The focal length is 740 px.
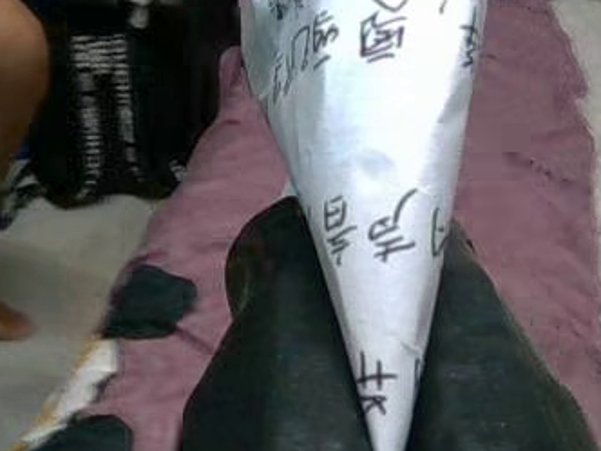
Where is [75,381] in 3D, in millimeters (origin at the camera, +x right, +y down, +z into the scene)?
(-158, 109, 518)

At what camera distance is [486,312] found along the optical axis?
66 millimetres

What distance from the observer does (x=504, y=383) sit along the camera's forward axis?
60 millimetres

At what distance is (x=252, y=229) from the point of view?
0.264 feet

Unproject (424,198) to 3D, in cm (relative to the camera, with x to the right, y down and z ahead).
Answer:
(1.0, -0.2, 6.2)

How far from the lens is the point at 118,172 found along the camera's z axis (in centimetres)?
128.4

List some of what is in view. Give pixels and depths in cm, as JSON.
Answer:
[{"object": "paper", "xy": [372, 82], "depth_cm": 6.5}]

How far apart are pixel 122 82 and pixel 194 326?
75.3 cm

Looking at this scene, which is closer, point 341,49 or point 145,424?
point 341,49

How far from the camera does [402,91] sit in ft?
0.210

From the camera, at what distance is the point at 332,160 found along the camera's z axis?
2.57 inches

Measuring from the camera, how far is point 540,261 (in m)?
0.651

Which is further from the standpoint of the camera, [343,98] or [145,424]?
[145,424]

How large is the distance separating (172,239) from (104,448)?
22.8 cm

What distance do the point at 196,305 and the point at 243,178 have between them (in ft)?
0.639

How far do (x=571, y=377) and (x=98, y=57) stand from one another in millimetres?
917

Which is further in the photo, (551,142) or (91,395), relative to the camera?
(551,142)

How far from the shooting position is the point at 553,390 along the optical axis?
0.202 feet
